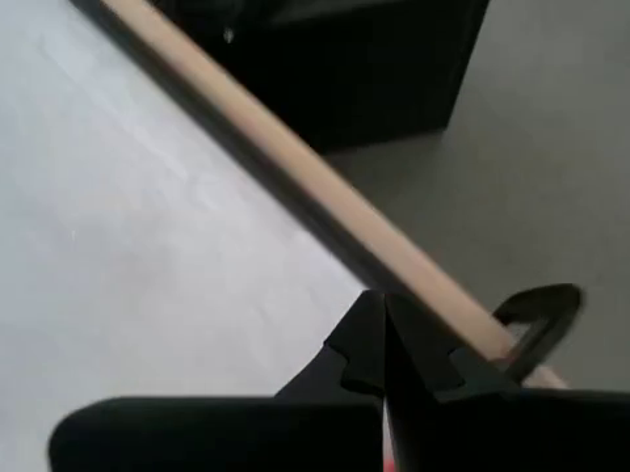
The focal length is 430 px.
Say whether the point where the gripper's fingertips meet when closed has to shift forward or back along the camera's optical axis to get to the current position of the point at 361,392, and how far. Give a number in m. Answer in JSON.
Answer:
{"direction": "back", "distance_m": 0.048}

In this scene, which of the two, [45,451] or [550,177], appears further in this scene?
[550,177]

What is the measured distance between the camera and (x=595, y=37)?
1.202m

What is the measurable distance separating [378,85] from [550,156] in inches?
21.18

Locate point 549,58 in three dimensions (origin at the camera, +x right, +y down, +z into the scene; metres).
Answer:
(0.680, -0.516, 1.204)

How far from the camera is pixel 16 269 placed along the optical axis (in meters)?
0.316

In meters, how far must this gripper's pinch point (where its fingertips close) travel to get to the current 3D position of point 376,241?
0.177

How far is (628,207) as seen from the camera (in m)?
1.082

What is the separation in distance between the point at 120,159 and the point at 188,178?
2.23 inches

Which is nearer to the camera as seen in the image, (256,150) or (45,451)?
(45,451)

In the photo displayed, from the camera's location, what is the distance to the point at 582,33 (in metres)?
1.209

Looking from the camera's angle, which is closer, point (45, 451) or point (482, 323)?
point (45, 451)

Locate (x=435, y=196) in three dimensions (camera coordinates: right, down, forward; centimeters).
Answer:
(32.9, -10.9, 115.4)

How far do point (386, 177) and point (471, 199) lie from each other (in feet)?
0.783

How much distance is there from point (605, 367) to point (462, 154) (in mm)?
649

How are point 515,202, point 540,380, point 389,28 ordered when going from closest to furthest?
point 540,380 → point 389,28 → point 515,202

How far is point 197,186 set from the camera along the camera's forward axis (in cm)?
31.8

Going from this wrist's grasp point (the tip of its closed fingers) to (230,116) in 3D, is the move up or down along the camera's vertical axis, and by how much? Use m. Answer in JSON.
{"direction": "up", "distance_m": 0.108}

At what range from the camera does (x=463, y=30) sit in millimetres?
848

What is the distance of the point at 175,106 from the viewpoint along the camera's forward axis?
13.09 inches

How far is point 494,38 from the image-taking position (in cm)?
124.0

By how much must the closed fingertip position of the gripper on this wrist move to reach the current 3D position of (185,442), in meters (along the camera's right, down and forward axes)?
(-0.026, -0.003, -0.073)

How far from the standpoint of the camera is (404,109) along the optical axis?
1093 mm

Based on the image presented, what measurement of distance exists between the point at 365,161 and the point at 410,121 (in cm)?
16.3

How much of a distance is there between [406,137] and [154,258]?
39.93 inches

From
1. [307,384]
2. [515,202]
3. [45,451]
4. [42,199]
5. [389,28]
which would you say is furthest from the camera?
[515,202]

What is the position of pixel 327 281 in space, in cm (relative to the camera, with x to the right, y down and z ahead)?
(0.9, 3.1, 29.4)
